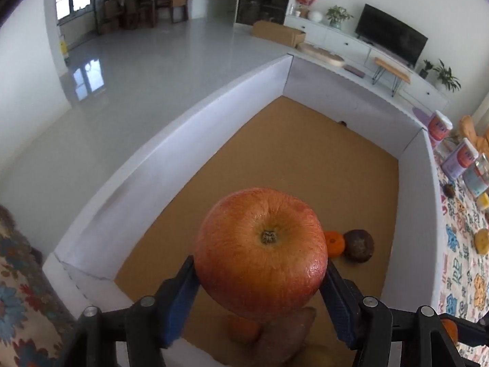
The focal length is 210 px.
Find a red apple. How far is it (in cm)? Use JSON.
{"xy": [261, 246], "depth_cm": 8.3}
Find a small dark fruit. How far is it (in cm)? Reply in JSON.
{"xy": [359, 243], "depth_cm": 22.7}
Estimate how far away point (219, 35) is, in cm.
205.4
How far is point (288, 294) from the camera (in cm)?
7.9
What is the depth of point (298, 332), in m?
0.165
